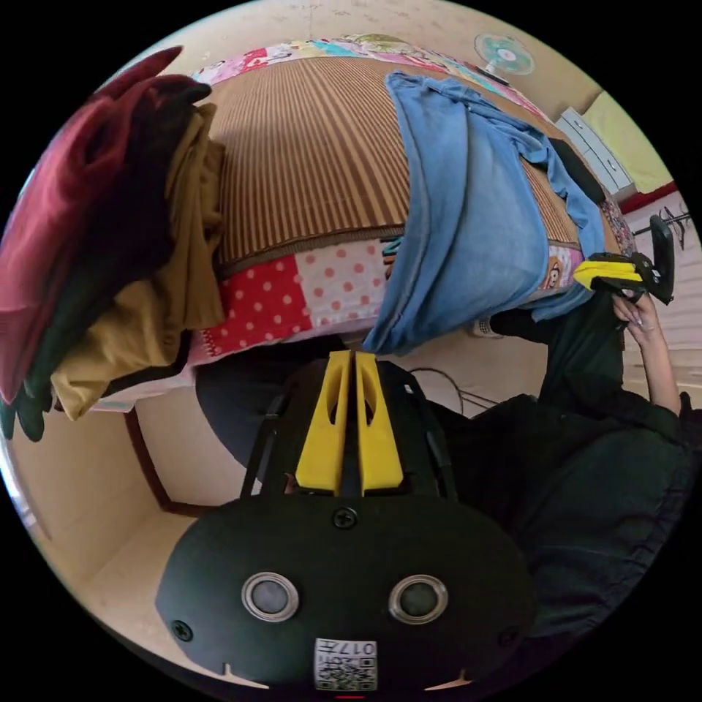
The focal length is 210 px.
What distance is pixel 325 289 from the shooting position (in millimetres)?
184

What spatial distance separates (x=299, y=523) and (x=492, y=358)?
1.15m

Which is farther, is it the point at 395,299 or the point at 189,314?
the point at 395,299

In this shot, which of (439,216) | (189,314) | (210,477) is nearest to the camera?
(189,314)

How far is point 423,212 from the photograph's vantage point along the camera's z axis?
0.589 ft

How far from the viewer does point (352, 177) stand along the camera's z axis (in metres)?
0.17

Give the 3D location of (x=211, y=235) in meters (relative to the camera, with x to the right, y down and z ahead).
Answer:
(-0.136, -0.117, 0.148)

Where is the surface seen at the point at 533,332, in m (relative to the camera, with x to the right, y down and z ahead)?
(0.554, -0.080, 0.484)

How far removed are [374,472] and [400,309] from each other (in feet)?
0.55

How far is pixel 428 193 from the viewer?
180mm

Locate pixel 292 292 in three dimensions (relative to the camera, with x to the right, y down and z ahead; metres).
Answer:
(-0.056, -0.061, 0.180)

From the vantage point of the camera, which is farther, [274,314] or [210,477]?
[210,477]

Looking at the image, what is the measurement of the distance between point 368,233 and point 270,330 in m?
0.13

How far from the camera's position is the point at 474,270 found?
198 mm

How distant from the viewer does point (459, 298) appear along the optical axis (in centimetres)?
21.3

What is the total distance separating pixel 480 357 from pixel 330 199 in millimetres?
1001

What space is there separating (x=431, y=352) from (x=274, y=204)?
0.84 m

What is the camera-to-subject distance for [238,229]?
16.3cm

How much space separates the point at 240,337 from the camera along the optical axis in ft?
0.62

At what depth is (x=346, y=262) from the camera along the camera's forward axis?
0.18 meters

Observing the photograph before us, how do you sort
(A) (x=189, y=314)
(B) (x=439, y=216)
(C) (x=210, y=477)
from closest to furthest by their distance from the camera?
(A) (x=189, y=314), (B) (x=439, y=216), (C) (x=210, y=477)

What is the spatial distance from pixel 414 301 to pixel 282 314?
0.424 ft

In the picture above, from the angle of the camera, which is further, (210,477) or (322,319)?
(210,477)
